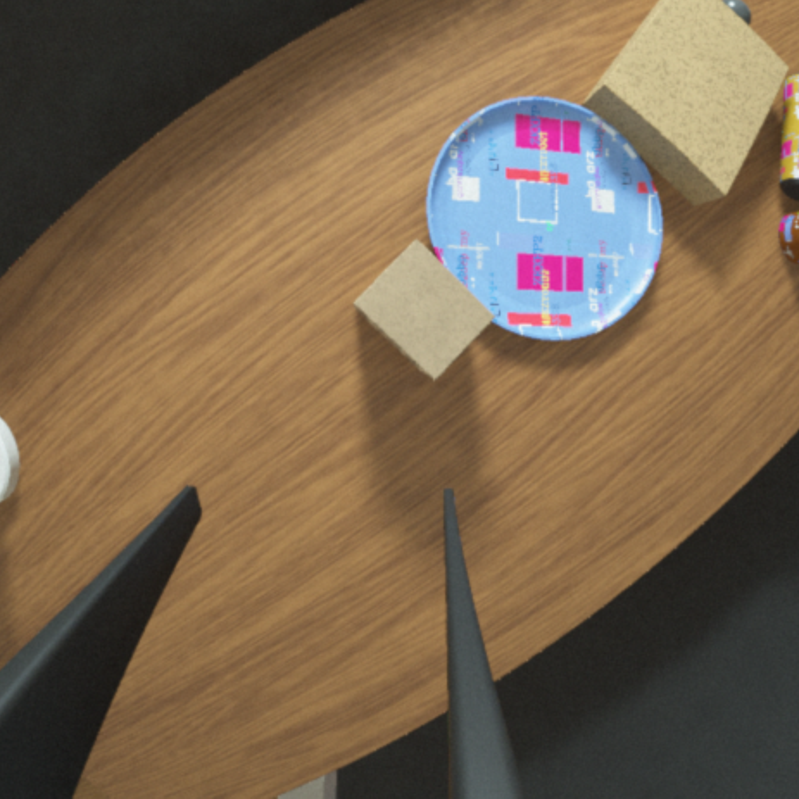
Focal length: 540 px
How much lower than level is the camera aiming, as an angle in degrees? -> 81 deg
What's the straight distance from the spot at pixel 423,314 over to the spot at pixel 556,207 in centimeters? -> 17.5 cm
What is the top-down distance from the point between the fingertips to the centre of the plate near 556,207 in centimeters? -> 21.1 cm
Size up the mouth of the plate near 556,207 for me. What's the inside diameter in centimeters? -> 19.6 cm
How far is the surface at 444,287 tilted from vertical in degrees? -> 90 deg
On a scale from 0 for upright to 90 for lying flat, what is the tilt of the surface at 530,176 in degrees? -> 90 deg
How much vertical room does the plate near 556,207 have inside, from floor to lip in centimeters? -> 1.2 cm
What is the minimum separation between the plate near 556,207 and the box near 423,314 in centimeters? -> 0.7 cm
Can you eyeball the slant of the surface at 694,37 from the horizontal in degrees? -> 0 deg
